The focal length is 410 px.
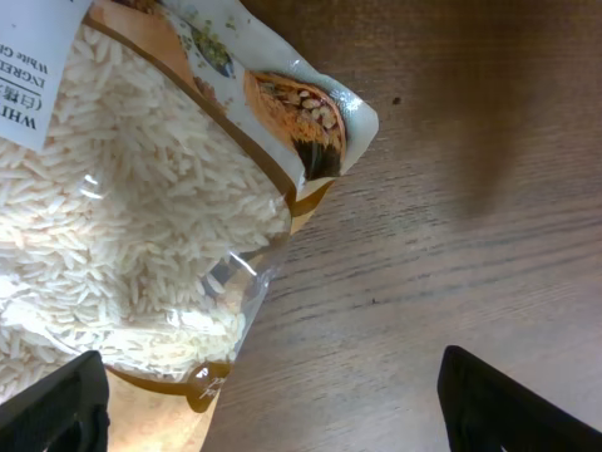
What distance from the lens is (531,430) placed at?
0.066m

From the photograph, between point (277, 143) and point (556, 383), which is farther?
point (556, 383)

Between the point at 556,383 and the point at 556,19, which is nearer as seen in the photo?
the point at 556,19

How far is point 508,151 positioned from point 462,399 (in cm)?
12.9

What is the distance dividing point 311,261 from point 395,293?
1.89 inches

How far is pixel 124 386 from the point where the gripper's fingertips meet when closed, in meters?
0.046

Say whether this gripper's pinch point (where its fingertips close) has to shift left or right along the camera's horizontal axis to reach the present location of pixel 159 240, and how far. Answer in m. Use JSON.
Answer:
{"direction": "left", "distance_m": 0.028}

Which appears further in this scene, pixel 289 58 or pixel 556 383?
pixel 556 383

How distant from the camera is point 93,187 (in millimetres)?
88

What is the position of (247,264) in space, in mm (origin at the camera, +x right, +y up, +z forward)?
(-15, -11, 113)

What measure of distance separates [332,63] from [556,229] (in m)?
0.155

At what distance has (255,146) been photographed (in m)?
0.101

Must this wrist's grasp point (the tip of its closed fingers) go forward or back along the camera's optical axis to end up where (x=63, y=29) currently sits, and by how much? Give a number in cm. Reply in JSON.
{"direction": "back", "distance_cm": 2.1}

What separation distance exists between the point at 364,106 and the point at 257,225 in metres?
0.049

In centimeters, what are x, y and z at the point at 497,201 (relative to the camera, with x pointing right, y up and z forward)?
(8.8, 1.1, 18.9)

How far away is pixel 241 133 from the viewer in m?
0.099

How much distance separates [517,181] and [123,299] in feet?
0.565

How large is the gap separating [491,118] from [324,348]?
11.8cm

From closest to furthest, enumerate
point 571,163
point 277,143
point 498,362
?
point 277,143 → point 571,163 → point 498,362

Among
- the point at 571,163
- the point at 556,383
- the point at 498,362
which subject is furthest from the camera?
the point at 556,383

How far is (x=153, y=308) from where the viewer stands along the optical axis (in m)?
0.105

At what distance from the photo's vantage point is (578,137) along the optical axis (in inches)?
7.70

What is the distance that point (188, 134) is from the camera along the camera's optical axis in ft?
0.300

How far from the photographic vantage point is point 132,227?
9.5 cm

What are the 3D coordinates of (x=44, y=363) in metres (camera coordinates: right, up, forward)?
(-0.065, -0.035, 0.099)

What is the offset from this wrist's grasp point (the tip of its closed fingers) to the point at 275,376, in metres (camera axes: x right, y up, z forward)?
(-0.004, -0.029, 0.076)

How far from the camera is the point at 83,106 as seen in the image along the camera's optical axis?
3.17 inches
